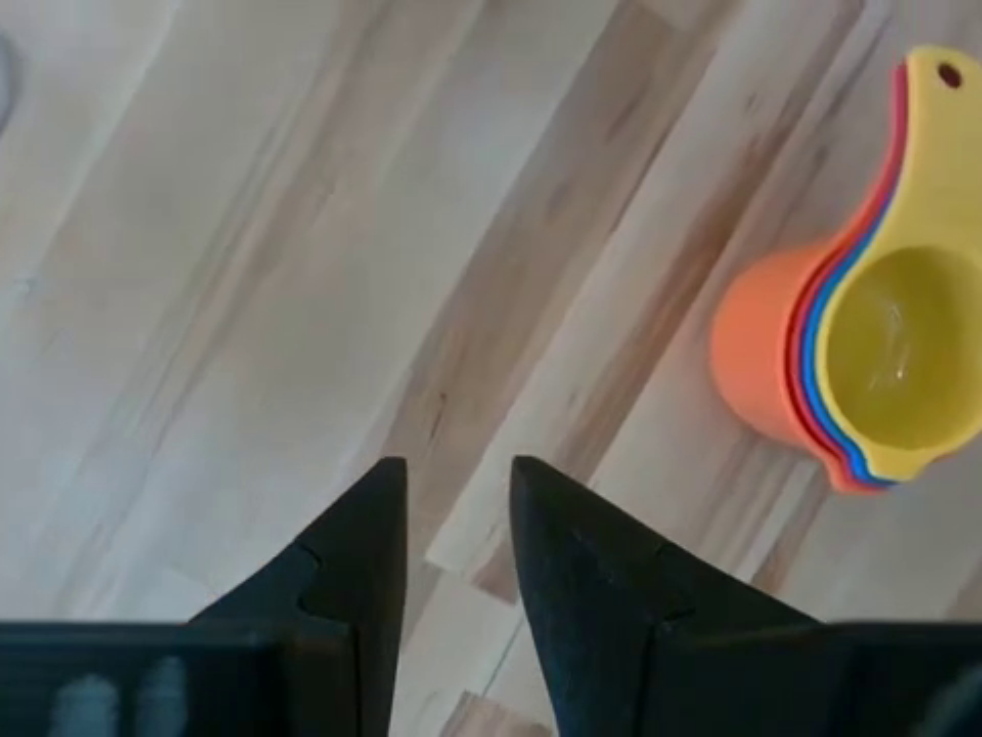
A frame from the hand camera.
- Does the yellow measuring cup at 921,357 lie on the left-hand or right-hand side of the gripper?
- The yellow measuring cup at 921,357 lies to the gripper's right.
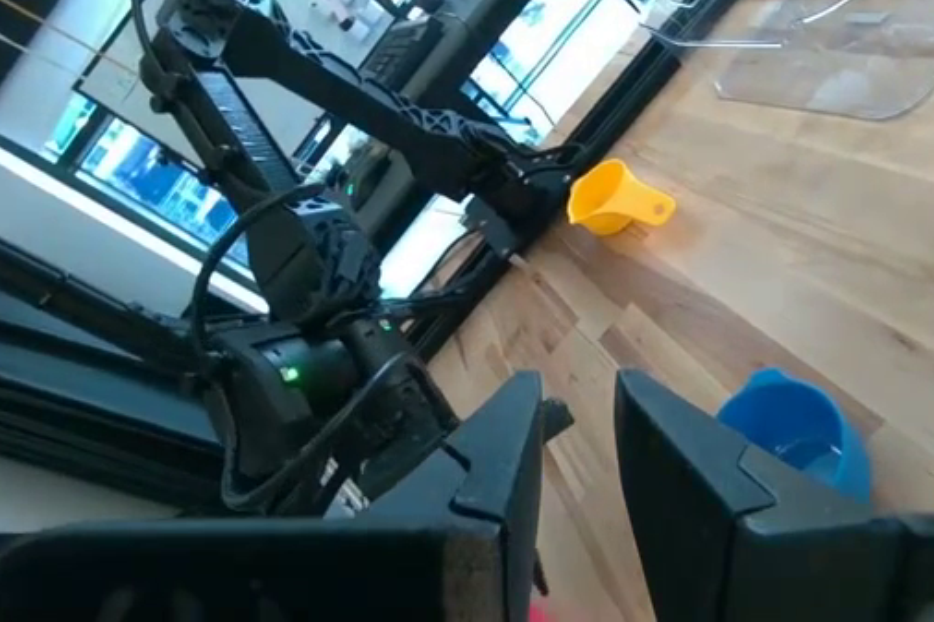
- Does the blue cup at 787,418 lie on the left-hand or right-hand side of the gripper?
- The blue cup at 787,418 lies to the gripper's right.
